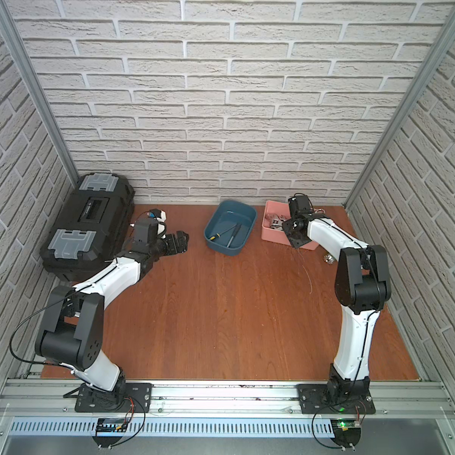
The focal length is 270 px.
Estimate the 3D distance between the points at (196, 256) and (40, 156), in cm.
64.3
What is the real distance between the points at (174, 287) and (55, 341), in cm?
53.4
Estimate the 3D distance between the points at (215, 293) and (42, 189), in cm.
69.0
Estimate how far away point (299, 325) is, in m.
0.89
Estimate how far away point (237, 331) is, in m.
0.88
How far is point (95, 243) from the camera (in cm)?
88.3
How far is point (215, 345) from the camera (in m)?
0.85
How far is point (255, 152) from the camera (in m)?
1.07
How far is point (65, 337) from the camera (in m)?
0.47
